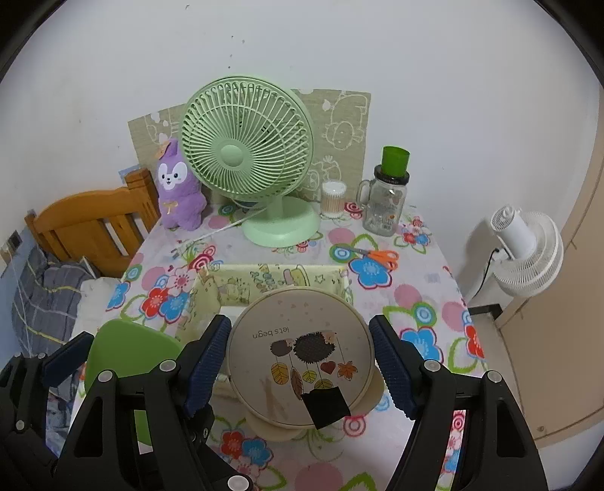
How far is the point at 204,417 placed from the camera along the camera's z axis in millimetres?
83

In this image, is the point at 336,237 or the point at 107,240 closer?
the point at 336,237

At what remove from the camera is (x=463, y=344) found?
0.30 meters

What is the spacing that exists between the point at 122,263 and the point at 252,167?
76.4cm

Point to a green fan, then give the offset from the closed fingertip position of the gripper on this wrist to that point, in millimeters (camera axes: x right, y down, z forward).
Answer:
(245, 159), offset (-76, -174, 166)

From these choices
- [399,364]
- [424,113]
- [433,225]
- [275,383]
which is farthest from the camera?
[433,225]

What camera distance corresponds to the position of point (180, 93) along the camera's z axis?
37.7cm

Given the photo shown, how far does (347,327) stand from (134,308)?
0.43 m

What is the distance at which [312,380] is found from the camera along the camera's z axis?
0.323 feet

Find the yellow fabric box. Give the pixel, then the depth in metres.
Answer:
[211,298], 0.311 metres

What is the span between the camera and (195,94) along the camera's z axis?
241mm

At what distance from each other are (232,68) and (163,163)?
268 mm

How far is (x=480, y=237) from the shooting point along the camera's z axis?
66.1 centimetres

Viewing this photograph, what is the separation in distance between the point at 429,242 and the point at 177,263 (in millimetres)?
556

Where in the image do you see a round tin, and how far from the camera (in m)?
(300,357), 0.104 m

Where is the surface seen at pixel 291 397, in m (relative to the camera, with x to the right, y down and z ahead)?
(-0.004, 0.065, 0.094)

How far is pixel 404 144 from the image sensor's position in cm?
47.2

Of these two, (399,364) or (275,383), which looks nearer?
(399,364)

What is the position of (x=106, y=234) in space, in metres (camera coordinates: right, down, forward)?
(-0.720, -0.089, 0.637)

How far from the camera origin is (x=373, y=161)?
51.2 centimetres
